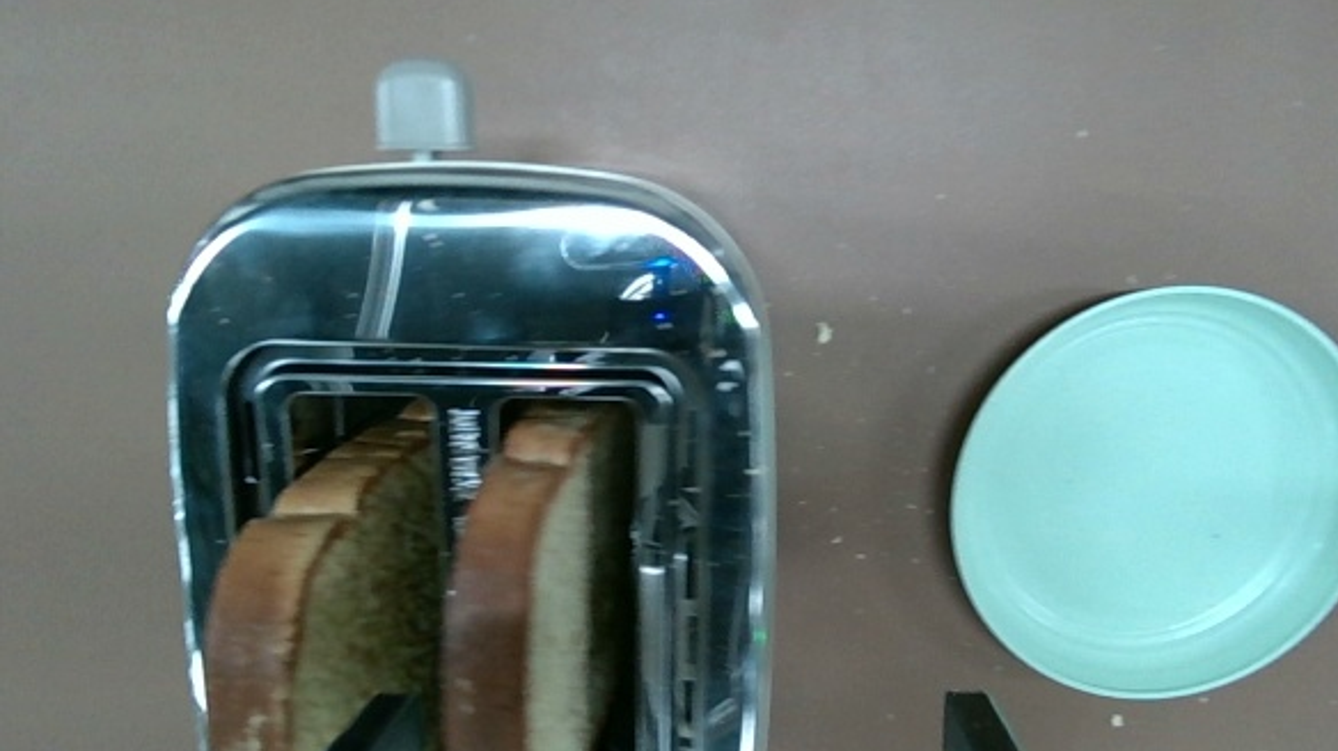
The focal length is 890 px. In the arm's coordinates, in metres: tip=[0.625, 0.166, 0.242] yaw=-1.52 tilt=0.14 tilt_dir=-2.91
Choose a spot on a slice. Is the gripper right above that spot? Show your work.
Slice: at (537, 619)
Spot straight below the gripper: (693, 555)
Offset right in the image: about -0.033 m
Offset up in the image: about 0.002 m
Image right, in the arm's axes = (cos(yaw), sin(yaw)) = (cos(-1.52), sin(-1.52)) = (0.051, -0.999)
Image up, in the arm's axes = (-sin(yaw), cos(yaw)) = (0.999, 0.051)
Move = offset right * image right + offset up * image up = -0.033 * (0.051, -0.999) + 0.002 * (0.999, 0.051) = (0.000, 0.033) m
Goal = tip + move = (0.625, 0.166) + (0.000, 0.033) = (0.625, 0.199) m
Distance to move = sqrt(0.000^2 + 0.033^2) = 0.033 m
Lined up (within 0.02 m)? 0.033 >= 0.02, so no
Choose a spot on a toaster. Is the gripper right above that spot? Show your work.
Toaster: at (475, 287)
Spot straight below the gripper: (693, 555)
Offset right in the image: about -0.050 m
Offset up in the image: about 0.072 m
Image right, in the arm's axes = (cos(yaw), sin(yaw)) = (cos(-1.52), sin(-1.52)) = (0.051, -0.999)
Image up, in the arm's axes = (-sin(yaw), cos(yaw)) = (0.999, 0.051)
Move = offset right * image right + offset up * image up = -0.050 * (0.051, -0.999) + 0.072 * (0.999, 0.051) = (0.069, 0.054) m
Goal = tip + move = (0.625, 0.166) + (0.069, 0.054) = (0.694, 0.220) m
Distance to move = sqrt(0.069^2 + 0.054^2) = 0.088 m
Lined up (within 0.02 m)? 0.088 >= 0.02, so no
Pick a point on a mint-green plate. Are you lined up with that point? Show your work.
Mint-green plate: at (1169, 491)
Spot straight below the gripper: (693, 555)
Offset right in the image: about 0.222 m
Offset up in the image: about -0.053 m (measured parallel to the ground, though from here the point appears above the landing spot)
Image right, in the arm's axes = (cos(yaw), sin(yaw)) = (cos(-1.52), sin(-1.52)) = (0.051, -0.999)
Image up, in the arm's axes = (-sin(yaw), cos(yaw)) = (0.999, 0.051)
Move = offset right * image right + offset up * image up = 0.222 * (0.051, -0.999) + (-0.053) * (0.999, 0.051) = (-0.042, -0.224) m
Goal = tip + move = (0.625, 0.166) + (-0.042, -0.224) = (0.583, -0.058) m
Distance to move = sqrt((-0.042)^2 + (-0.224)^2) = 0.228 m
Lined up (within 0.02 m)? 0.228 >= 0.02, so no
